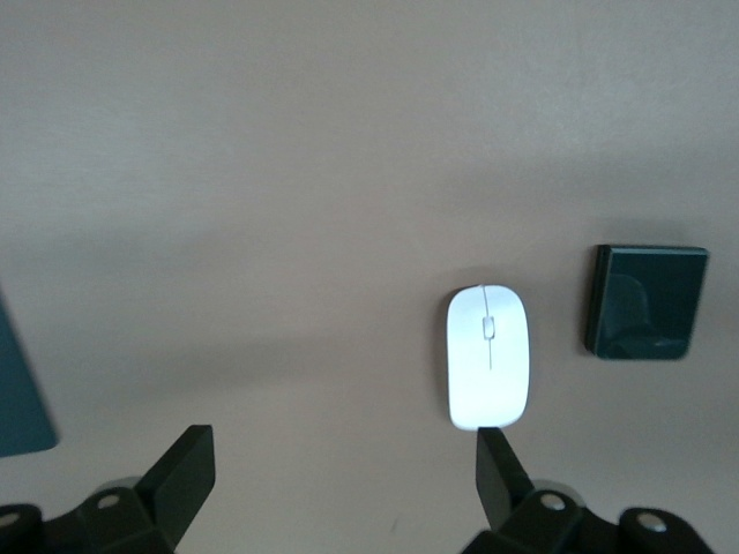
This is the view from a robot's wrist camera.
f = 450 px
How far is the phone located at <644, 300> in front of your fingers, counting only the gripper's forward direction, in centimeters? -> 15.7 cm
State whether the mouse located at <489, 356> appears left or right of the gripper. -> right
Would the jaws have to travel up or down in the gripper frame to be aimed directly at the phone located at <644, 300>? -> up
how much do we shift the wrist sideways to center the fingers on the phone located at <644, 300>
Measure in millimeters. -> right by 204 mm
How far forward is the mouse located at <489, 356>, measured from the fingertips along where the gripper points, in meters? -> 0.146 m
